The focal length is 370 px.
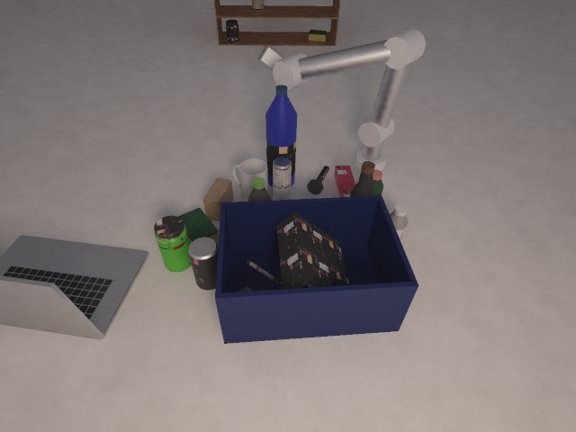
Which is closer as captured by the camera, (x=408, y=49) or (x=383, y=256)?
(x=383, y=256)

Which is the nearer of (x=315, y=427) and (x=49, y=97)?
(x=315, y=427)

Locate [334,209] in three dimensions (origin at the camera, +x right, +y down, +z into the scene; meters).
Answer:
(0.111, -0.016, 0.889)

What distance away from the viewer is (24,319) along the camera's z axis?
2.484 feet

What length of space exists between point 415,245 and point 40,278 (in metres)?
0.944

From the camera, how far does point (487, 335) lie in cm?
81.5

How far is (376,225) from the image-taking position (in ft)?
2.962

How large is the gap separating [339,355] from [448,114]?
45.95 inches

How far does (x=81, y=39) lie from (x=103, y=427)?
2110 mm

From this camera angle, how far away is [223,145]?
4.366 feet

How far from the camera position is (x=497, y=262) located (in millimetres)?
965

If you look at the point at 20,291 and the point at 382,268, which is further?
the point at 382,268

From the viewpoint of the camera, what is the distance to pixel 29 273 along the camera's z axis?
35.29 inches

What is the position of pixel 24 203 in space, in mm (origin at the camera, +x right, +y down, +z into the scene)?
(-772, -36, 1090)

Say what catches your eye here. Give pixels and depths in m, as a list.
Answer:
- can [204, 262]: 0.809 m
- sponge [199, 225]: 0.986 m
- bottle [281, 131]: 1.019 m
- box [308, 255]: 0.788 m

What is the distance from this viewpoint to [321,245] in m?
0.861

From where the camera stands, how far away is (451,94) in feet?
5.449

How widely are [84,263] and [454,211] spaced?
1024mm
